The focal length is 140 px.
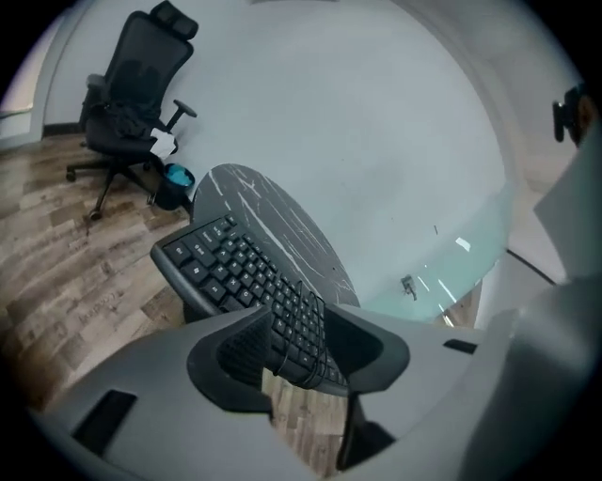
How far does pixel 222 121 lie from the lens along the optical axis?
0.698 meters

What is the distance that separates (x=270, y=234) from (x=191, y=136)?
3.526 feet

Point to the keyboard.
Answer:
(226,258)

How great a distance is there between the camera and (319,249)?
611 mm

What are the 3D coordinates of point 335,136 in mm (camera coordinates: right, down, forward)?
(203, -562, 683)

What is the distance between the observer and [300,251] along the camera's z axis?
429 mm

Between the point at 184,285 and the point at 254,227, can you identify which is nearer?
the point at 184,285

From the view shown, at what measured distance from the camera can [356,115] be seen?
617mm

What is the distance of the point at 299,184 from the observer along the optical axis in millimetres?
806

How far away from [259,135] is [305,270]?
81.2cm

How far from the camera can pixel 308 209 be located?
852 millimetres

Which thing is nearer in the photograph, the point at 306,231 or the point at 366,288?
the point at 306,231

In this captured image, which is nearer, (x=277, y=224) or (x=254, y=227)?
(x=254, y=227)

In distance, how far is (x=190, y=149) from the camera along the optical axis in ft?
2.551

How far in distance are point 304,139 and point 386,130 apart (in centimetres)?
48.0

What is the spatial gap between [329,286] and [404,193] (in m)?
0.758

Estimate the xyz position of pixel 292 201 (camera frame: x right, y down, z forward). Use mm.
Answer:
(-36, -188, 732)

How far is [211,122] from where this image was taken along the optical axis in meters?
0.702
